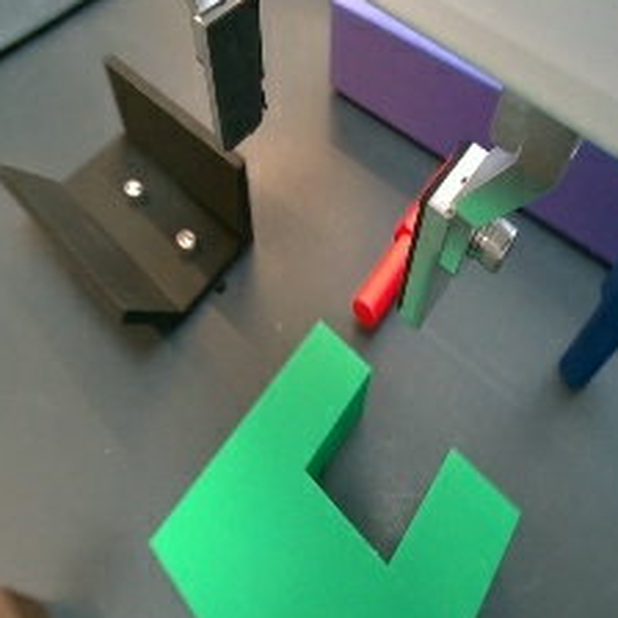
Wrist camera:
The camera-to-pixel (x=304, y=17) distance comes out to thirty-seven centimetres.
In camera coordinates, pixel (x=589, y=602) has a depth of eighteen centimetres.
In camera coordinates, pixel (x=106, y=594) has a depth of eighteen centimetres.
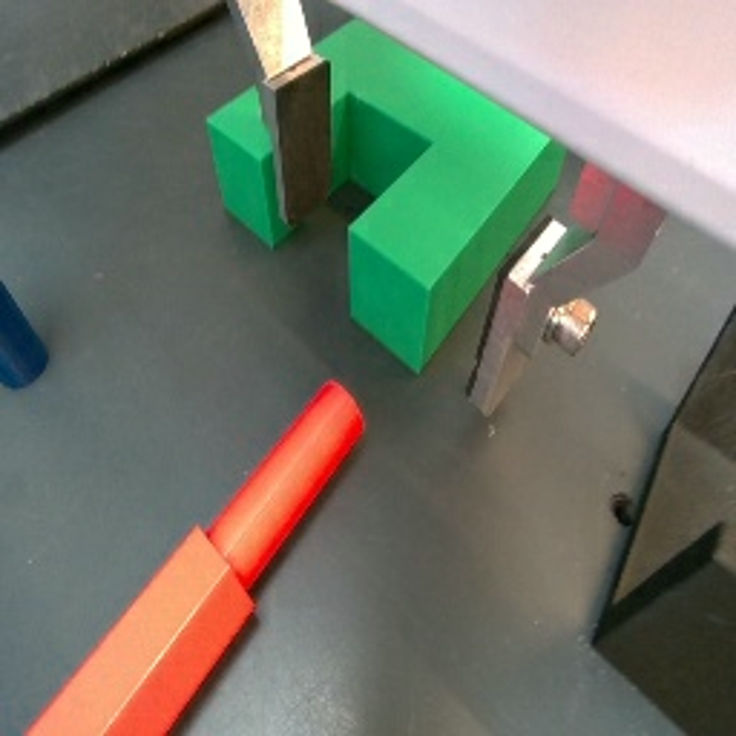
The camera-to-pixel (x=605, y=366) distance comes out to fifteen centimetres.
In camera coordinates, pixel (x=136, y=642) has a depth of nine centimetres.
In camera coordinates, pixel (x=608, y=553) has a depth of twelve centimetres.
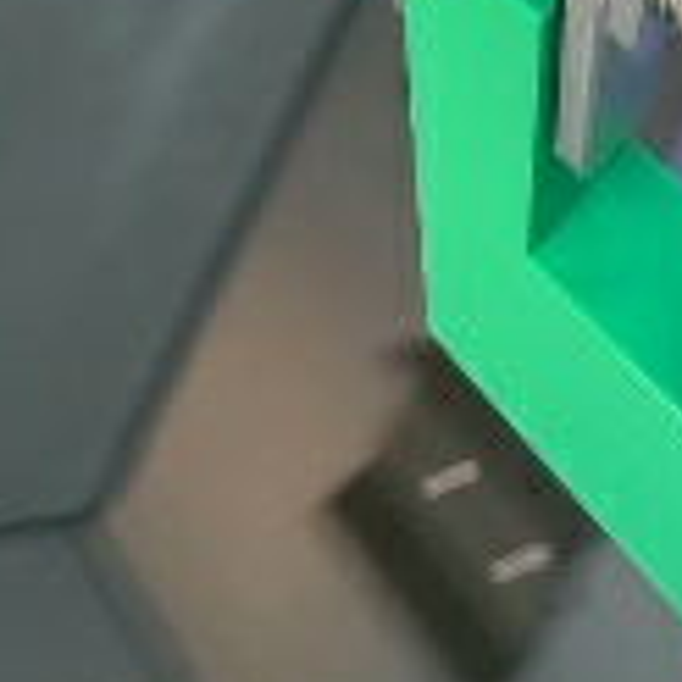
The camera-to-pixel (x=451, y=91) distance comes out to fourteen centimetres.
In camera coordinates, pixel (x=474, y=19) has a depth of thirteen centimetres.
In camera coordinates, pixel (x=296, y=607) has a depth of fifty-three centimetres.
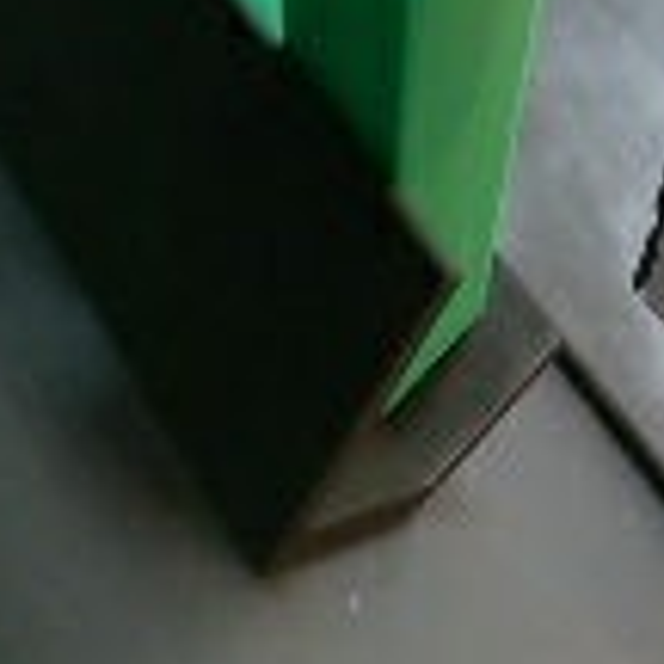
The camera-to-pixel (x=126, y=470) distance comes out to fifteen centimetres.
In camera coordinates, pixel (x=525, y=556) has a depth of twenty-three centimetres.
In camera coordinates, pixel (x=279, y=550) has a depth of sixteen centimetres.
